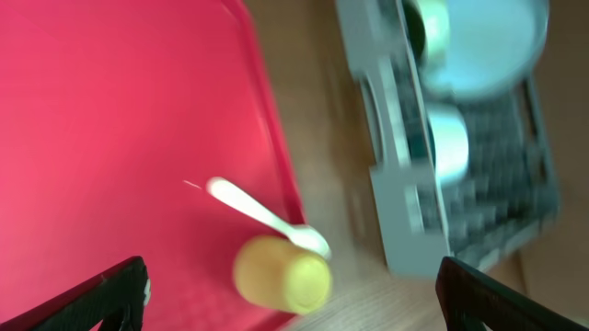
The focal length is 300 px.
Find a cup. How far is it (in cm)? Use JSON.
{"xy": [281, 272], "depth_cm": 27.1}
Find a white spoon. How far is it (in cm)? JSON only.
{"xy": [301, 234], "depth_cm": 35.7}
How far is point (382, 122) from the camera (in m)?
0.442
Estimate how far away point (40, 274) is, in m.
0.234
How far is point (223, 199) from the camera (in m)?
0.321
